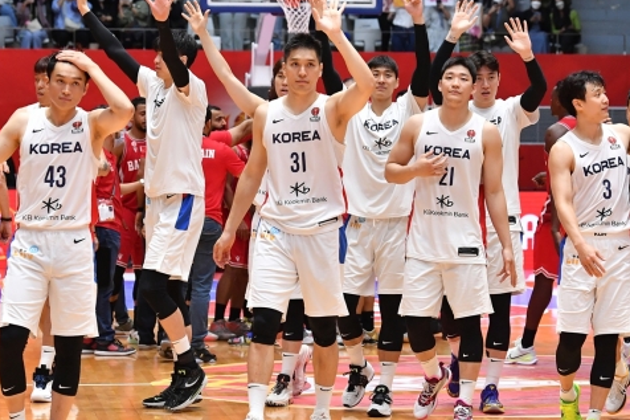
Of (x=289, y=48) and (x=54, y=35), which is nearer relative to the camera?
(x=289, y=48)

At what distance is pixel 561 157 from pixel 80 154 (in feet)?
9.57

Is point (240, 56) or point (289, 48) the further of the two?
point (240, 56)

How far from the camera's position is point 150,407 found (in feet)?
28.1

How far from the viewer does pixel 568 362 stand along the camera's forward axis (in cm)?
739

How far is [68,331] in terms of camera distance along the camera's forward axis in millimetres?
6728

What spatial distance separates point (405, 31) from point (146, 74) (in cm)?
1309

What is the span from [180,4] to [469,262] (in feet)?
48.2

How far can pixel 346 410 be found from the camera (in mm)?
8534

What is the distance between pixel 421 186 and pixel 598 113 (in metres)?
1.23

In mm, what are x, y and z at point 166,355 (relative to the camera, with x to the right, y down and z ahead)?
(-1323, 1294, 10757)

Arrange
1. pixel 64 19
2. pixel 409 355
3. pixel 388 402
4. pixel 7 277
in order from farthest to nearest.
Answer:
1. pixel 64 19
2. pixel 409 355
3. pixel 388 402
4. pixel 7 277

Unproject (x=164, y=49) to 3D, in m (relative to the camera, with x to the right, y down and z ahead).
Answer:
(-1.02, -1.09, 8.21)

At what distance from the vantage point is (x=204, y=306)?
10.5m

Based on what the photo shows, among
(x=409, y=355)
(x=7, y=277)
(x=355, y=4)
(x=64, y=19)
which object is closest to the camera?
(x=7, y=277)

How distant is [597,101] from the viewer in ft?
24.5

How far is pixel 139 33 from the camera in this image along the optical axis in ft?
67.2

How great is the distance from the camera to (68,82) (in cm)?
674

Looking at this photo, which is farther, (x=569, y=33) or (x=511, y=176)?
(x=569, y=33)

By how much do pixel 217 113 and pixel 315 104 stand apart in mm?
4203

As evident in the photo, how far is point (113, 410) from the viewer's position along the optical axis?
8.45 meters

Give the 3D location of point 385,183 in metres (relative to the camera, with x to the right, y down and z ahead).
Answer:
(0.51, -0.19, 8.76)

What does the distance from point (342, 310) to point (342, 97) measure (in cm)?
131
